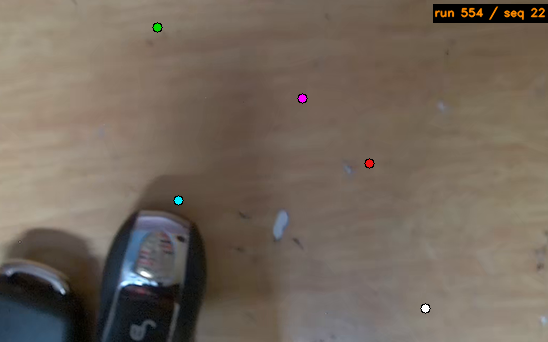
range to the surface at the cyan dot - 102 mm
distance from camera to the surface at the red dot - 112 mm
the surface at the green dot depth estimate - 100 mm
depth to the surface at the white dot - 117 mm
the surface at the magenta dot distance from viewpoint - 108 mm
